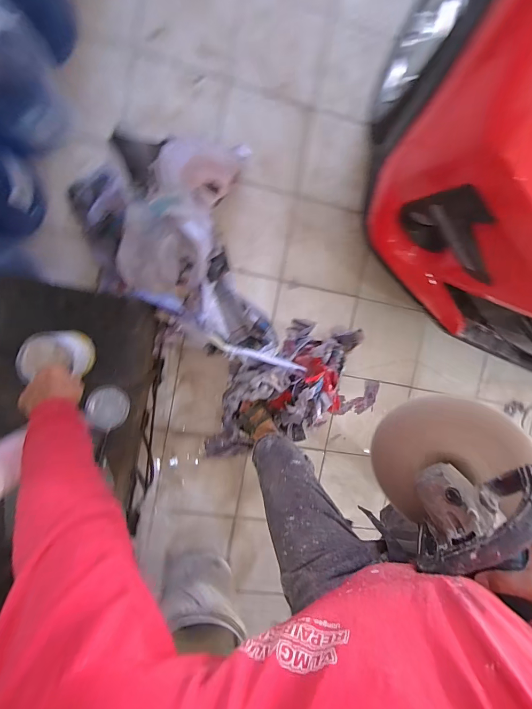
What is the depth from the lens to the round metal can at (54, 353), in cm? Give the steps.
Edges: (15, 361), (95, 352)
True size across the line of sight ≈ 16.5 cm
Apparent size = √((95 − 15)² + (361 − 352)²) = 81 px
Focal length ≈ 330 px
Depth = focal length × true size / apparent size = 330 × 16.5 / 81 = 67.2 cm
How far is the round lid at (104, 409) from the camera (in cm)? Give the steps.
Edges: (107, 385), (107, 433)
True size across the line of sight ≈ 11.0 cm
Apparent size = 433 − 385 = 48 px
Depth = focal length × true size / apparent size = 330 × 11.0 / 48 = 75.6 cm
